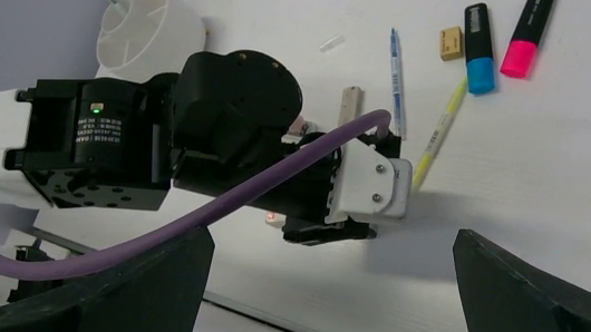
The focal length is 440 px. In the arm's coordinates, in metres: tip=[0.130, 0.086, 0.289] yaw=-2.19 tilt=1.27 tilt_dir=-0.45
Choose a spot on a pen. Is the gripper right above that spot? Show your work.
Pen: at (447, 118)
Where the gripper would land: (496, 305)
Error right in the image ≈ -0.027 m
Error up in the image ≈ 0.185 m
Image right, in the arm's axes = (cos(yaw), sin(yaw)) = (cos(-2.19), sin(-2.19)) = (-0.580, -0.814)
Image up, in the arm's axes = (-sin(yaw), cos(yaw)) = (0.814, -0.580)
Move = error right × image right + error up × image up = -0.027 × (-0.580, -0.814) + 0.185 × (0.814, -0.580) = (0.166, -0.085) m
Goal = tip + move = (0.130, 0.086) + (0.166, -0.085) = (0.296, 0.001) m
Length of the move = √(0.166² + (-0.085)²) = 0.186 m
Lined up (within 0.02 m)? 0.186 ≥ 0.02, so no
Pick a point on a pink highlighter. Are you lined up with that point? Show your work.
Pink highlighter: at (522, 49)
Where the gripper would land: (496, 305)
Error right in the image ≈ 0.053 m
Error up in the image ≈ 0.237 m
Image right, in the arm's axes = (cos(yaw), sin(yaw)) = (cos(-2.19), sin(-2.19)) = (-0.580, -0.814)
Image up, in the arm's axes = (-sin(yaw), cos(yaw)) = (0.814, -0.580)
Move = error right × image right + error up × image up = 0.053 × (-0.580, -0.814) + 0.237 × (0.814, -0.580) = (0.162, -0.181) m
Goal = tip + move = (0.130, 0.086) + (0.162, -0.181) = (0.292, -0.095) m
Length of the move = √(0.162² + (-0.181)²) = 0.243 m
Lined up (within 0.02 m)? 0.243 ≥ 0.02, so no
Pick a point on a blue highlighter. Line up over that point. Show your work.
Blue highlighter: at (477, 32)
Where the gripper would land: (496, 305)
Error right in the image ≈ 0.014 m (measured in the arm's xy plane; from this camera angle, the point appears left of the landing spot)
Error up in the image ≈ 0.270 m
Image right, in the arm's axes = (cos(yaw), sin(yaw)) = (cos(-2.19), sin(-2.19)) = (-0.580, -0.814)
Image up, in the arm's axes = (-sin(yaw), cos(yaw)) = (0.814, -0.580)
Move = error right × image right + error up × image up = 0.014 × (-0.580, -0.814) + 0.270 × (0.814, -0.580) = (0.212, -0.168) m
Goal = tip + move = (0.130, 0.086) + (0.212, -0.168) = (0.342, -0.082) m
Length of the move = √(0.212² + (-0.168)²) = 0.270 m
Already lined up (within 0.02 m)? 0.270 ≥ 0.02, so no
